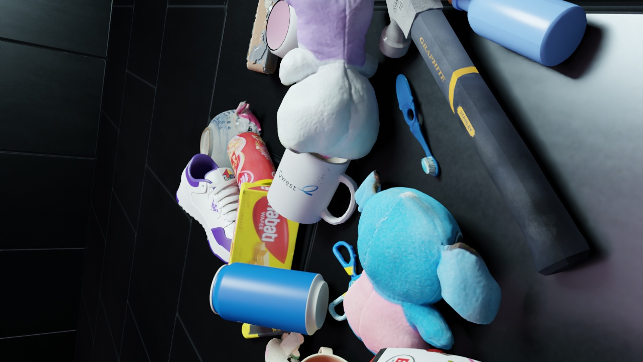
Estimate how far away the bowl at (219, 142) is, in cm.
91.2
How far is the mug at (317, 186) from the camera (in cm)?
60.9
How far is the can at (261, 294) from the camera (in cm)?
62.2
